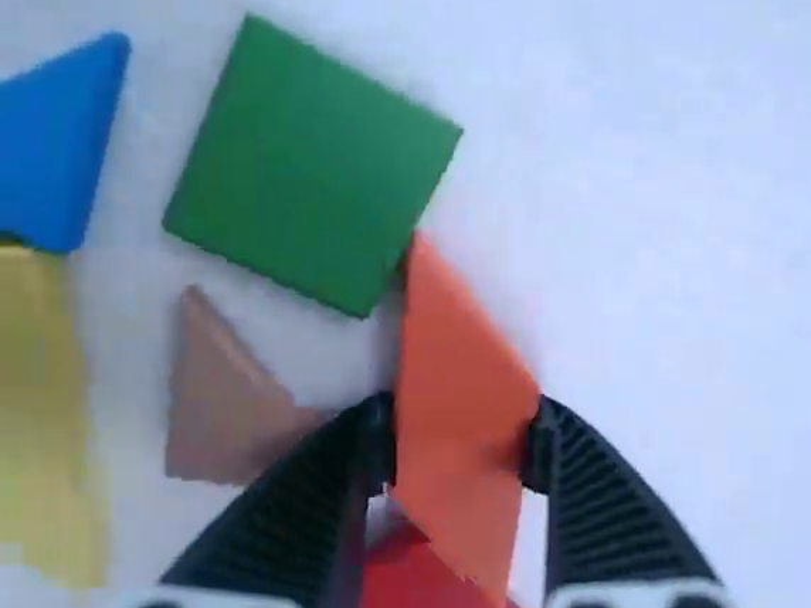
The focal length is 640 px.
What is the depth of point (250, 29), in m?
0.09
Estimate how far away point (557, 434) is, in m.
0.11
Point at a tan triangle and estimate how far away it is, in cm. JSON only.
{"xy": [220, 403], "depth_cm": 10.5}
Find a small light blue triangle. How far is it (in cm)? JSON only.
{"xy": [64, 133], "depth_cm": 9.0}
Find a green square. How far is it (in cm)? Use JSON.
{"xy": [314, 189], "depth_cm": 9.6}
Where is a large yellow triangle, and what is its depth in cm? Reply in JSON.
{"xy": [43, 403], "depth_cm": 10.2}
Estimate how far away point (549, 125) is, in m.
0.10
